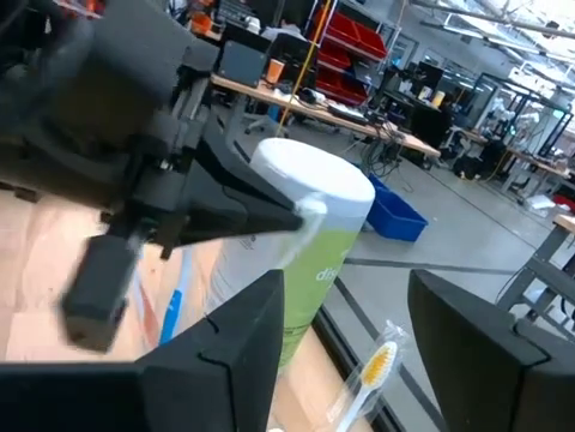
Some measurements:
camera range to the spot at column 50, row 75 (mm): 156
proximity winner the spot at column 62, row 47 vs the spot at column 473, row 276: spot at column 62, row 47
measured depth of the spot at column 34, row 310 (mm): 357
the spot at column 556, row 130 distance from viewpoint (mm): 4695
